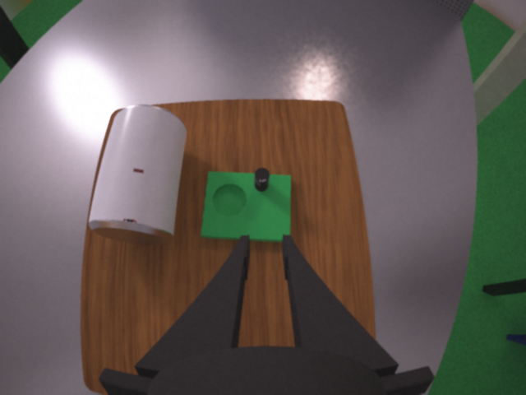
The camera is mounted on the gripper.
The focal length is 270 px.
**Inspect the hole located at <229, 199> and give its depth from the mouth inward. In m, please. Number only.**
0.006

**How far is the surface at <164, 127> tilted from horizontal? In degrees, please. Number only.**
46

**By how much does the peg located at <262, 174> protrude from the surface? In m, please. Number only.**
0.024

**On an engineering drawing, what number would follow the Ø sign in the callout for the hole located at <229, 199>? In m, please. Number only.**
0.032

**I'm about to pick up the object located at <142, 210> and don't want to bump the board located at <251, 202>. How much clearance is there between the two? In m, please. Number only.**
0.026

